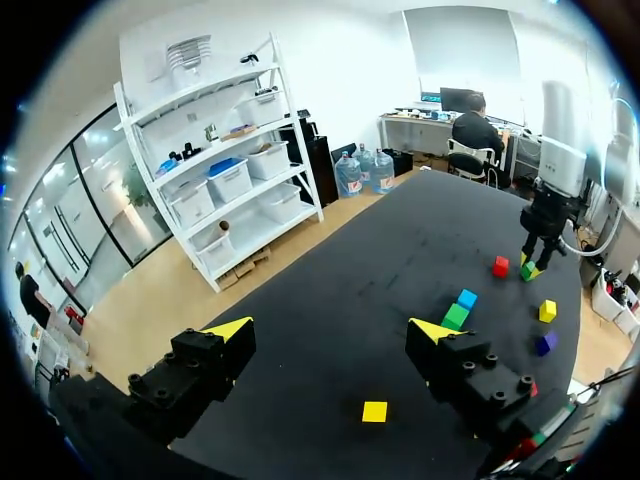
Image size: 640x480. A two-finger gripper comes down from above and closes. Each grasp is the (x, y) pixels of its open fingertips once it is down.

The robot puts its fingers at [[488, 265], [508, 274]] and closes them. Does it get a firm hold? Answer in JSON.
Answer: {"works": true}

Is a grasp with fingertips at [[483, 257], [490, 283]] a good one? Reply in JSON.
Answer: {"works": false, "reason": "slips"}

